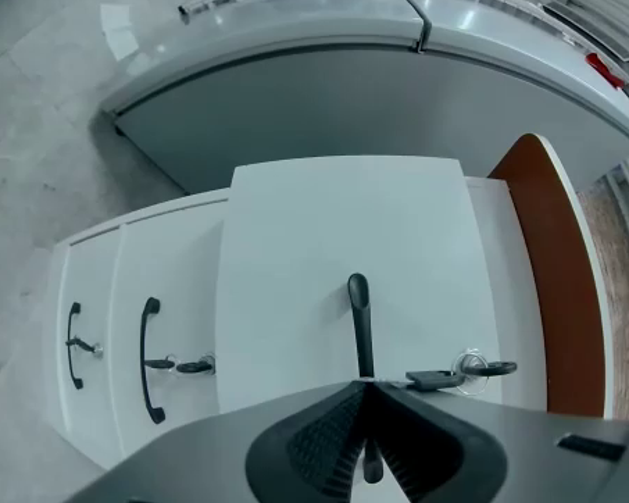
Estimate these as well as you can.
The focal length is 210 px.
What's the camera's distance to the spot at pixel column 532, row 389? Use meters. 0.091m
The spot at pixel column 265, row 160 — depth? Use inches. 22.4in
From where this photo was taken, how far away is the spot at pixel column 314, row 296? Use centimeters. 13.3cm
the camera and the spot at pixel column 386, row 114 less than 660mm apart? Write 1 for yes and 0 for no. 1
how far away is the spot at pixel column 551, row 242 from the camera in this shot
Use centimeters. 10.5cm
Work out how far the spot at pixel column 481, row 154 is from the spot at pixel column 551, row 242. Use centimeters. 49.9cm
